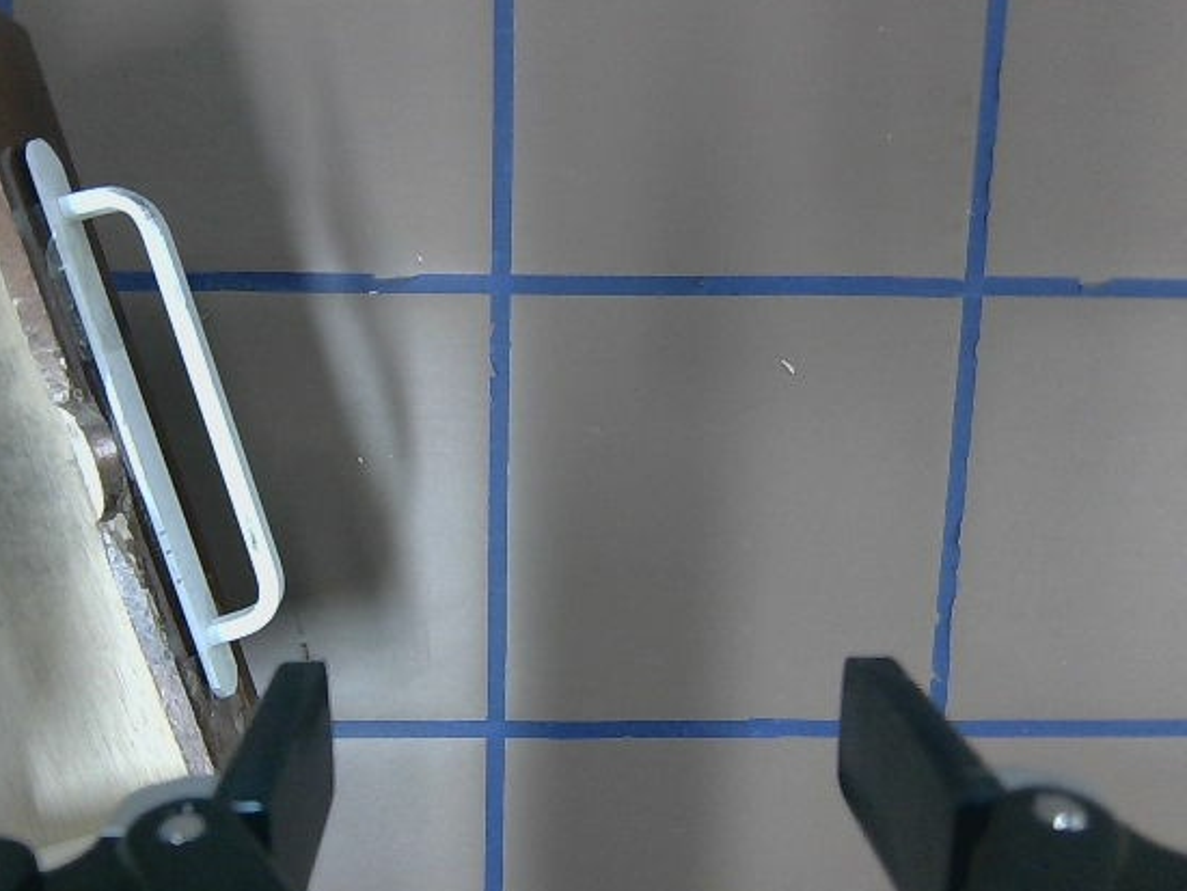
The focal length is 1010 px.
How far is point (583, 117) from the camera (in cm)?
49.1
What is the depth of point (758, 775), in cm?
55.2
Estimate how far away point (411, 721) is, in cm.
54.3
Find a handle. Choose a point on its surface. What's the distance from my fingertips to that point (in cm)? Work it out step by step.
Where the fingertips would meet: at (586, 698), depth ≈ 15.9 cm
Handle: at (67, 208), depth ≈ 34.8 cm
Ahead = object depth − fingertip depth = 34.8 − 15.9 = 18.9 cm
Right of the fingertips ≈ -16.5 cm
Down from the fingertips ≈ -12.3 cm
Straight-line distance = √(ahead² + right² + down²) = √(18.9² + (-16.5)² + (-12.3)²) = 27.9 cm
